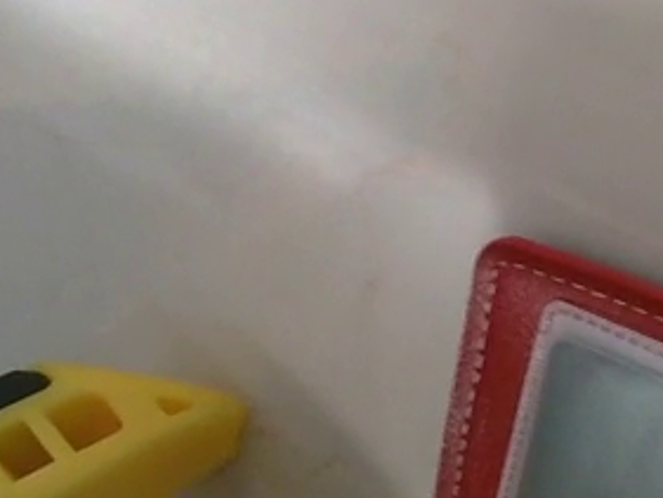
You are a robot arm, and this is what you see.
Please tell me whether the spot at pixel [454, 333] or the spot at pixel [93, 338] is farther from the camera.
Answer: spot at pixel [93, 338]
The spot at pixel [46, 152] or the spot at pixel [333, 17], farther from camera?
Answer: spot at pixel [46, 152]
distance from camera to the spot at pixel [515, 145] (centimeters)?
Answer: 13
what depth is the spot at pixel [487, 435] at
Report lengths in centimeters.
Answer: 15
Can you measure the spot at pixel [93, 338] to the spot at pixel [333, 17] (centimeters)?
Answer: 10
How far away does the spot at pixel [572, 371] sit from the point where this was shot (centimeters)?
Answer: 13
